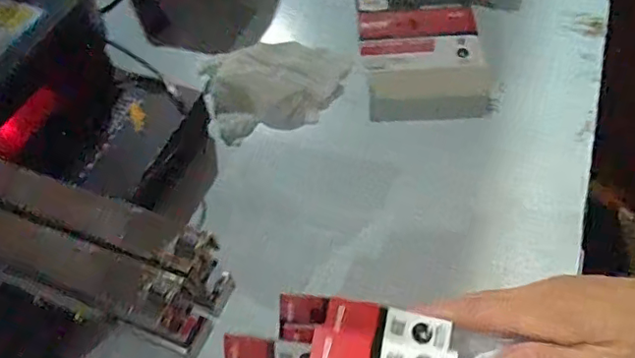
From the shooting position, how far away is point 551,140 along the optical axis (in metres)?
0.484

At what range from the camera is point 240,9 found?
694 millimetres

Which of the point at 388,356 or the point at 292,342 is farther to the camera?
the point at 292,342

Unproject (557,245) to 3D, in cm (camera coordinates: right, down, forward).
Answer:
(18.4, 5.1, 42.7)

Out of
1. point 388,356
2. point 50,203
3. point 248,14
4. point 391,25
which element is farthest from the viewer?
point 248,14

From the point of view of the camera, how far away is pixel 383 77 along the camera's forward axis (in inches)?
19.60

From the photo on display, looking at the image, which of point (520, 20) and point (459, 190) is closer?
point (459, 190)

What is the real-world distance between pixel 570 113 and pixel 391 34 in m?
0.174

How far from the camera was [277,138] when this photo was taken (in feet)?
1.605

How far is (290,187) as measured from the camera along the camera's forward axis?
46.0 cm

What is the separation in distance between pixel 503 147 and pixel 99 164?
1.094ft

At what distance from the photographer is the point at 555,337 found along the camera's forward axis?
0.894ft

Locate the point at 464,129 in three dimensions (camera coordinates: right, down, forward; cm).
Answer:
(12.8, -4.3, 48.7)

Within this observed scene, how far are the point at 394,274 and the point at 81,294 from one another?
0.225 m

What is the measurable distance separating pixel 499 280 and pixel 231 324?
19.9cm

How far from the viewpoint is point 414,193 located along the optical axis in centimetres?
45.1

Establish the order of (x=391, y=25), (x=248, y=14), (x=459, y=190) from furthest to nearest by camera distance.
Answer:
1. (x=248, y=14)
2. (x=391, y=25)
3. (x=459, y=190)

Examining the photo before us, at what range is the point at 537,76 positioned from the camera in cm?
51.4

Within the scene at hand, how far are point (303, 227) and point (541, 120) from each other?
0.764 ft

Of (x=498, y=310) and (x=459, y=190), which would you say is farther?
(x=459, y=190)

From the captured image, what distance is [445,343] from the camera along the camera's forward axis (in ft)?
0.934

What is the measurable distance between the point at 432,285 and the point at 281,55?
0.254 meters

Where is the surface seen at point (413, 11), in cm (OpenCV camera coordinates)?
(8.8, -15.4, 51.3)
